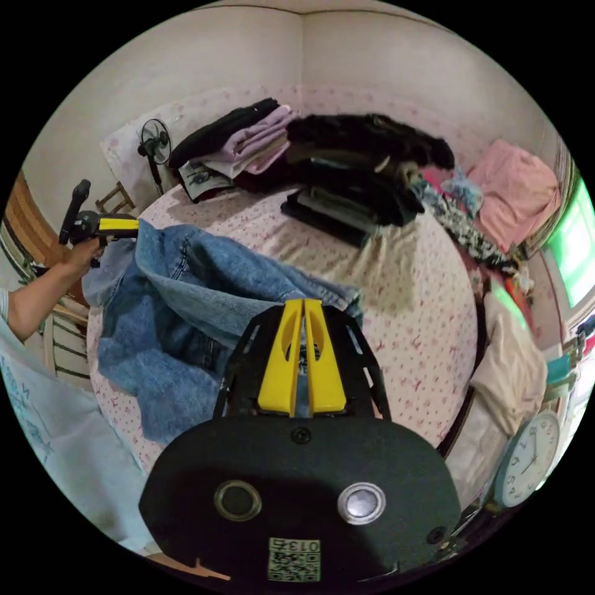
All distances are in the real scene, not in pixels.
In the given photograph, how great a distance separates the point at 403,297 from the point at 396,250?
0.519 feet

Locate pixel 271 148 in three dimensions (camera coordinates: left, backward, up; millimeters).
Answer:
(89, -425, 496)

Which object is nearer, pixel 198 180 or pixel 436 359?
pixel 436 359

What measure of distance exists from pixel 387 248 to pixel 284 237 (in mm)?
297

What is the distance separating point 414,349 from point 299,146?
50.9cm

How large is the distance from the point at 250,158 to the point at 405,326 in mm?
631

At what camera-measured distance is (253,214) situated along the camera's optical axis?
1.650 ft

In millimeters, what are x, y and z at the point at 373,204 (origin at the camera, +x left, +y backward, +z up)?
(-169, -335, 220)

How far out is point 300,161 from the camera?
313mm

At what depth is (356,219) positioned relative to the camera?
38.9cm

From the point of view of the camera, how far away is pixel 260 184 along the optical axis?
0.492 m

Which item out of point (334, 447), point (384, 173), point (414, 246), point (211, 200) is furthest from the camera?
point (211, 200)

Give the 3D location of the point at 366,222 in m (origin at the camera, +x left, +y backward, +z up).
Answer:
(-0.166, -0.379, 0.196)

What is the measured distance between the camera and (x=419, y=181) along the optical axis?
0.847 feet

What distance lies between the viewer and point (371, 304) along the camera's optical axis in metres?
0.373

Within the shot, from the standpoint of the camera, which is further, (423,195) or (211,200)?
(211,200)

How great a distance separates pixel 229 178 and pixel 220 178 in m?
0.035

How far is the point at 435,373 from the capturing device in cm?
30.2

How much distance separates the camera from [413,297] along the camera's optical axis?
15.14 inches

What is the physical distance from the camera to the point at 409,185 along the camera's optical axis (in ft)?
0.848

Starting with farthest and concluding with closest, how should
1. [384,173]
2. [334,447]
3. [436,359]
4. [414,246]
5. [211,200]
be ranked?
1. [211,200]
2. [414,246]
3. [436,359]
4. [384,173]
5. [334,447]

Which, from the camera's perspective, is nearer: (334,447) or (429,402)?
(334,447)

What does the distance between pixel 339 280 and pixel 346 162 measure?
10.25 inches
